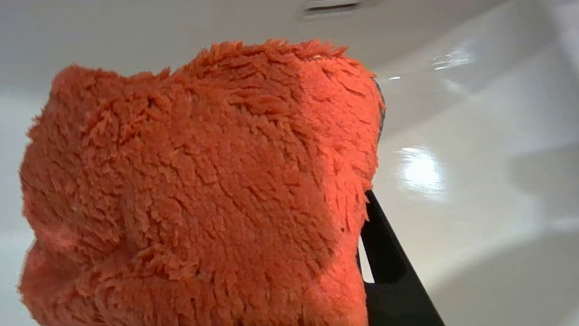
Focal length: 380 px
What distance is the towel at (204, 202) from the camera at, in millimeters? No need to be exact. Just the number.
73
Guess how far pixel (517, 49) is from the lens. Answer in millimeters. No need to be exact. Just the number.
453
Estimate the camera's range to pixel (505, 172). Answer in millimeters. No need to be exact. Just the number.
456
Roughly how far is pixel (159, 237) from the towel at (204, 202) in the actual scene, in millimeters? No need to be exact. Just the number.
11
pixel (248, 37) vs pixel (159, 237), which is further away
pixel (248, 37)
Figure out the depth difference between pixel (553, 73) and the closer pixel (210, 235)
Answer in millimeters. No need to be exact. Just the number.
367
